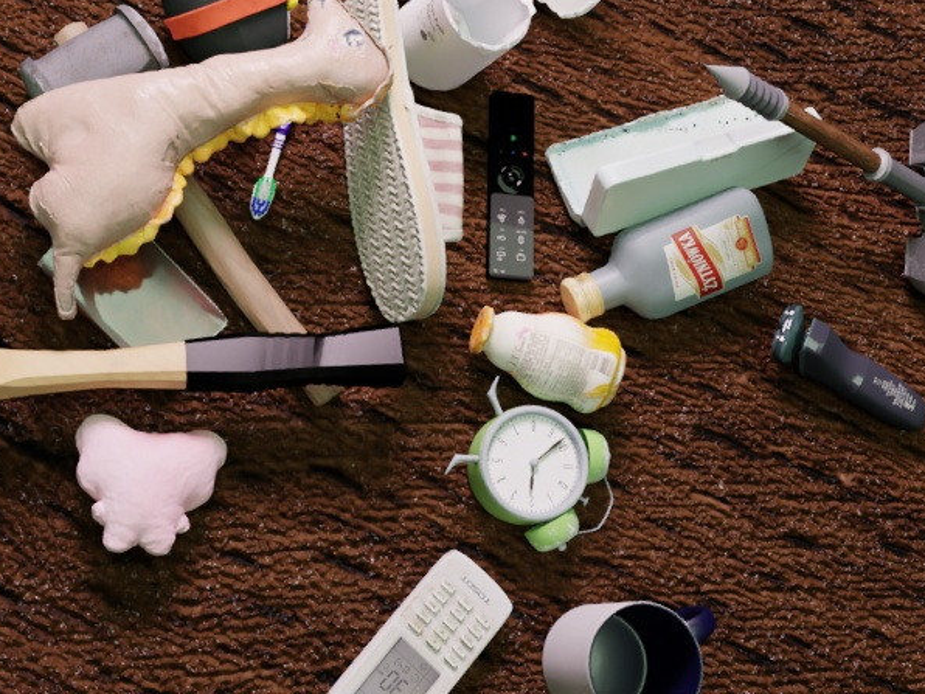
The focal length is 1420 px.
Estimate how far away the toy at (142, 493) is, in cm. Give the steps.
Endpoints: (78, 461), (225, 461)
True size ≈ 9.8 cm
Size in pixels = 225 − 78 = 147 px
Distance = focal length × true size ÷ size in pixels = 1420 × 9.8 ÷ 147 = 94.7 cm
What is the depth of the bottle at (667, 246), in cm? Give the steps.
Endpoints: (563, 304), (767, 226)
True size ≈ 16.4 cm
Size in pixels = √((767 − 563)² + (304 − 226)²) = 218 px
Distance = focal length × true size ÷ size in pixels = 1420 × 16.4 ÷ 218 = 106.8 cm
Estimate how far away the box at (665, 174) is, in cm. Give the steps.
Endpoints: (570, 215), (812, 141)
True size ≈ 19.8 cm
Size in pixels = √((812 − 570)² + (215 − 141)²) = 253 px
Distance = focal length × true size ÷ size in pixels = 1420 × 19.8 ÷ 253 = 111.1 cm
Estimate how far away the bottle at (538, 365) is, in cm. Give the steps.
Endpoints: (473, 327), (621, 381)
True size ≈ 11.4 cm
Size in pixels = √((621 − 473)² + (381 − 327)²) = 158 px
Distance = focal length × true size ÷ size in pixels = 1420 × 11.4 ÷ 158 = 102.5 cm
